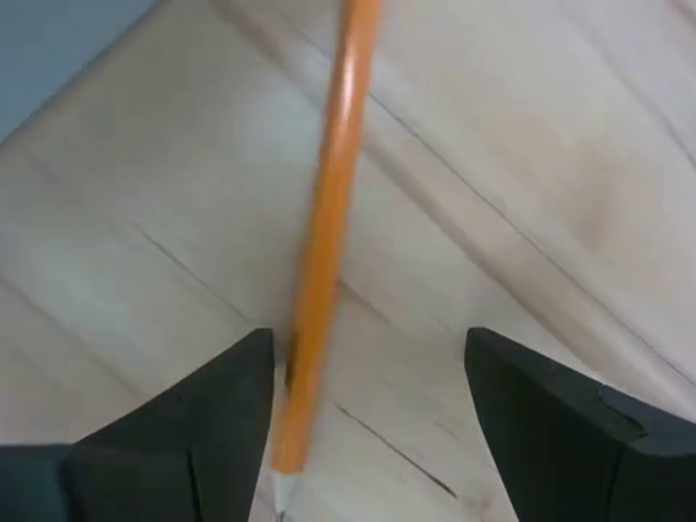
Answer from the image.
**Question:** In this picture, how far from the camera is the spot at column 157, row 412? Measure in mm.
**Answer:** Depth: 65 millimeters.

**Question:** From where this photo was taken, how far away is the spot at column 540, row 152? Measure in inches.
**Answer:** It's 4.1 inches away.

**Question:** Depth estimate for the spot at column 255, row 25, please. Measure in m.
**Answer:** Maybe 0.095 meters.

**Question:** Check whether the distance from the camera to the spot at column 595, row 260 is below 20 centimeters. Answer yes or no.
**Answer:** Yes

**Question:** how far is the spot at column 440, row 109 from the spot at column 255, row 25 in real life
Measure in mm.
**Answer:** Around 42 millimeters.

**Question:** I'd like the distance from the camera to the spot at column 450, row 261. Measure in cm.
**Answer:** 10.6 centimeters from the camera.

